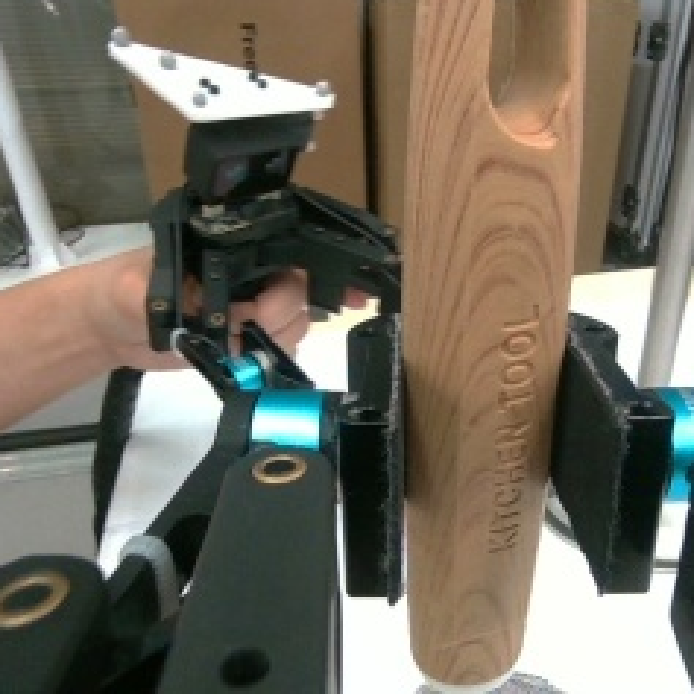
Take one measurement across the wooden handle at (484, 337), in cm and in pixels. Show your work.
Actual span: about 2.2 cm
Endpoints: (405, 333), (563, 342)
Span in pixels = sqrt((563 - 405)^2 + (342 - 333)^2) = 158 px
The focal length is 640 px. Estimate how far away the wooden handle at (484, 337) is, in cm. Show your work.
Distance = focal length * actual span / span in pixels = 640 * 2.2 / 158 = 8.9 cm
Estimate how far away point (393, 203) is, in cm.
185.3
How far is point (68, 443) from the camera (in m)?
1.444
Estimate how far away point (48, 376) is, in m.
0.347
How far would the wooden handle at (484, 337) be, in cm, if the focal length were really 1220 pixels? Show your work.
Distance = focal length * actual span / span in pixels = 1220 * 2.2 / 158 = 17.0 cm
